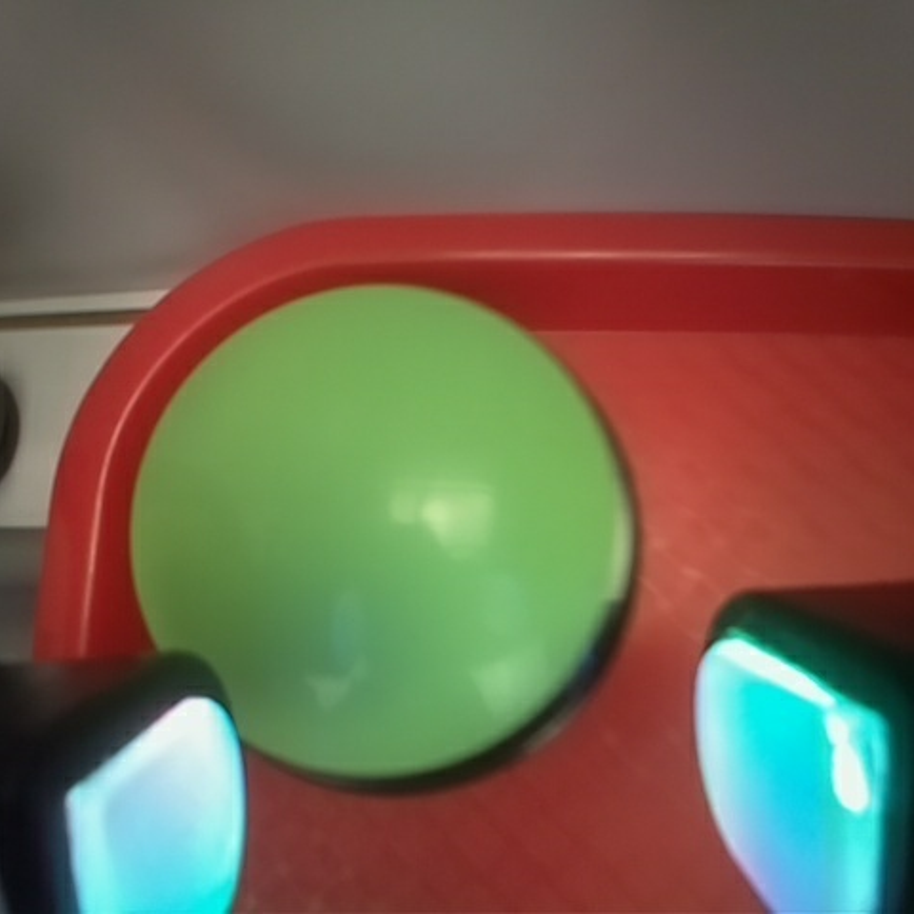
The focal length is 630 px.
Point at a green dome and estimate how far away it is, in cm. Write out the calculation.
Position in the image: (385, 524)
Opposite edges: (214, 351), (553, 711)
Span in pixels = √((553 − 214)² + (711 − 351)²) = 494 px
Actual span ≈ 7.2 cm
Distance = focal length × actual span / span in pixels = 630 × 7.2 / 494 = 9.2 cm
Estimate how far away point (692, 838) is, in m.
0.11
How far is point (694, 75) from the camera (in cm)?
9.3
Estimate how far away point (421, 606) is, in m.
0.08
